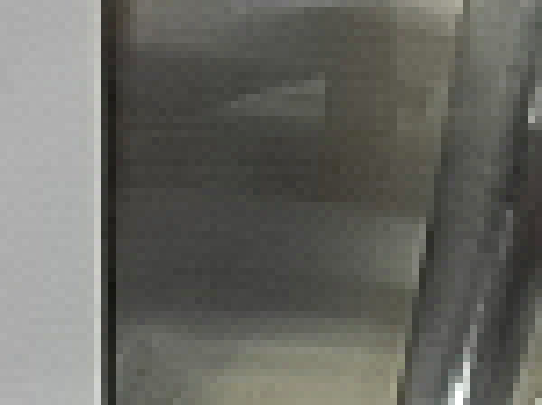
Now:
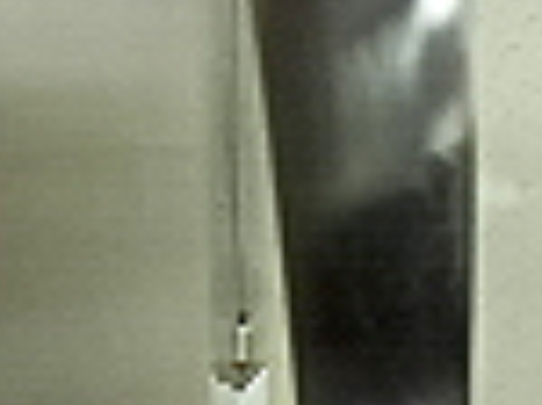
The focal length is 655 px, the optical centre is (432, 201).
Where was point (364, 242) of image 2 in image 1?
moved
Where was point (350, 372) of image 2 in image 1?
moved
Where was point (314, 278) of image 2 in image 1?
on the gripper
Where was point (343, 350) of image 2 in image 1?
moved
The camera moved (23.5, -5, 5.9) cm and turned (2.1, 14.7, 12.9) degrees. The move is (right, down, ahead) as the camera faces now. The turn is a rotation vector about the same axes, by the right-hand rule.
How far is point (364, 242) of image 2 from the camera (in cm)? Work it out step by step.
In image 1: it moved, so can't triangulate
Depth ≈ 10.9 cm
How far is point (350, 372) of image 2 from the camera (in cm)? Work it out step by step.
In image 1: it moved, so can't triangulate
Depth ≈ 12.0 cm
